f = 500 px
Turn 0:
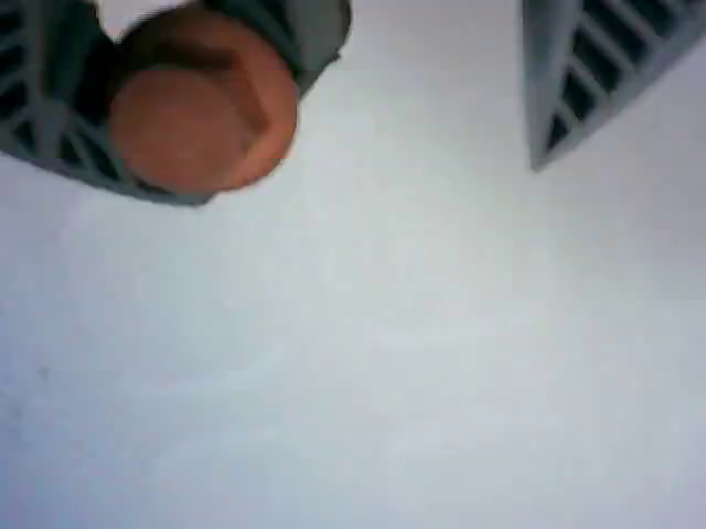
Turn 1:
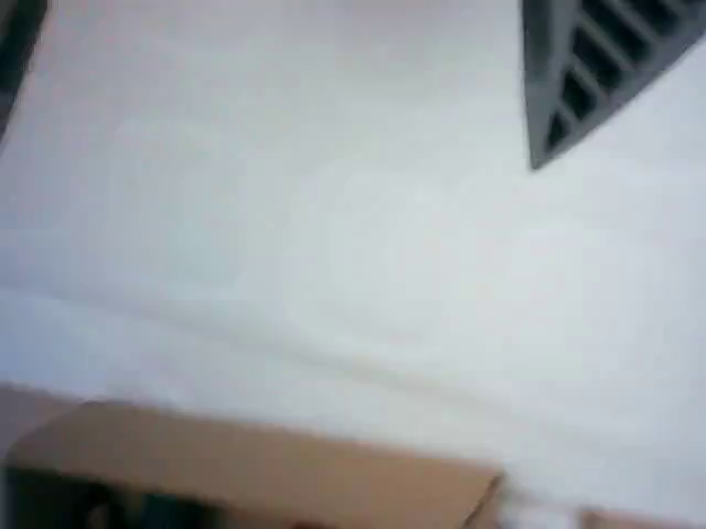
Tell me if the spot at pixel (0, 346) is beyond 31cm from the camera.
No
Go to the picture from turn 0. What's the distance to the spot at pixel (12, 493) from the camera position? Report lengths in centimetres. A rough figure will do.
Around 19cm
